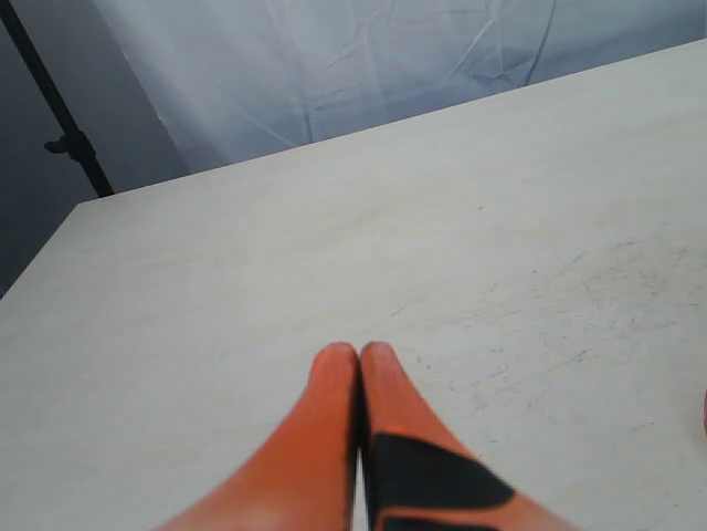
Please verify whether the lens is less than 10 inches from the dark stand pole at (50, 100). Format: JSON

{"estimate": false}

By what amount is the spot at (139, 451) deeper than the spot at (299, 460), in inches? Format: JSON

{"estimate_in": 10.8}

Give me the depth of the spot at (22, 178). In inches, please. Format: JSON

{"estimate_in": 35.2}

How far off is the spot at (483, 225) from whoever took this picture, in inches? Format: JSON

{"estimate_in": 17.4}

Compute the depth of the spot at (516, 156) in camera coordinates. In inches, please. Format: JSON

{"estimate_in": 20.4}

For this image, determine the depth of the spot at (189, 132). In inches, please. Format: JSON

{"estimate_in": 29.4}

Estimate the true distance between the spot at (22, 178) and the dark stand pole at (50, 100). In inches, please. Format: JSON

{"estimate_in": 10.0}

